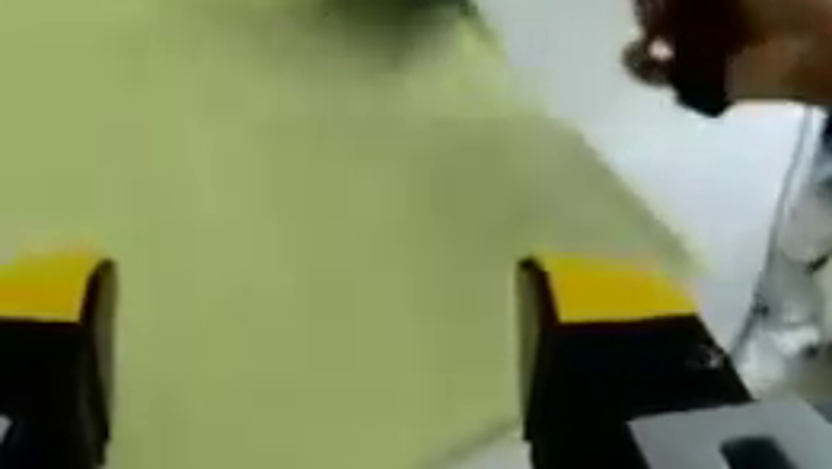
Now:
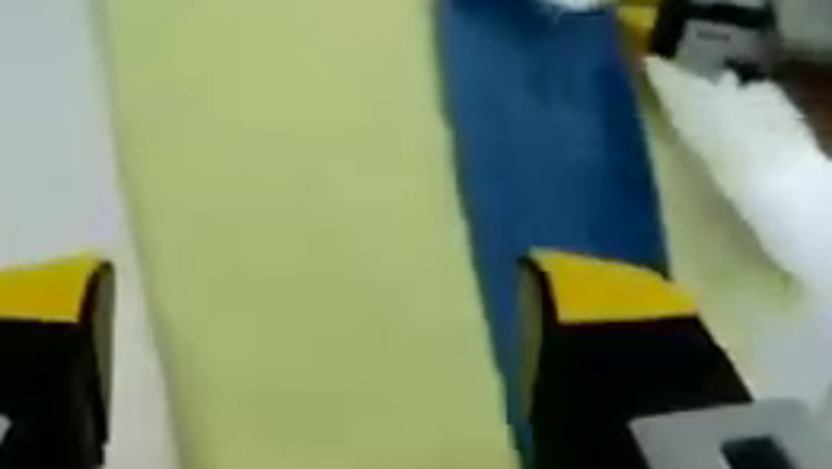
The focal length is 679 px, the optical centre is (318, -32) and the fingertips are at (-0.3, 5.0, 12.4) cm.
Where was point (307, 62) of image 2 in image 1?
[138, 32]
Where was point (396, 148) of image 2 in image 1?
[235, 122]
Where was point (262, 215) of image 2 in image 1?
[80, 198]
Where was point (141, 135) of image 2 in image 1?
out of view
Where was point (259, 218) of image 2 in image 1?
[76, 202]
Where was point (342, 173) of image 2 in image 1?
[172, 152]
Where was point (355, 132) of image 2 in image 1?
[188, 107]
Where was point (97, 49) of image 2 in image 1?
out of view
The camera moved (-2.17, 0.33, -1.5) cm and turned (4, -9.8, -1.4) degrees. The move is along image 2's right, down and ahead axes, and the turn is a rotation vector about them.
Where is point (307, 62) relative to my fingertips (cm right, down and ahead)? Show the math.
Same point in image 1: (138, 32)
Lens distortion: too large to triangulate
Estimated depth ~ 28.2 cm
Right of the camera = (x - centre x) * depth / focal length = (307 - 318) * 28.2 / 679 = -0.5 cm
Down from the camera = (y - centre y) * depth / focal length = (62 - (-32)) * 28.2 / 679 = 3.9 cm
From the fingertips = (right, down, depth) - fingertips = (-0.5, 3.9, 28.2) - (-0.3, 5.0, 12.4) = (-0.2, -1.1, 15.8) cm
Between the fingers? no
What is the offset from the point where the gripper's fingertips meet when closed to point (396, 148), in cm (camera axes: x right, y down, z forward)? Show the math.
Same point in image 1: (235, 122)
Lens distortion: too large to triangulate
Estimated depth ~ 26.4 cm
Right of the camera ~ 3.2 cm
Down from the camera ~ 7.2 cm
From the fingertips = (right, down, depth) - fingertips = (3.2, 7.2, 26.4) - (-0.3, 5.0, 12.4) = (3.5, 2.2, 14.0) cm
Between the fingers? no
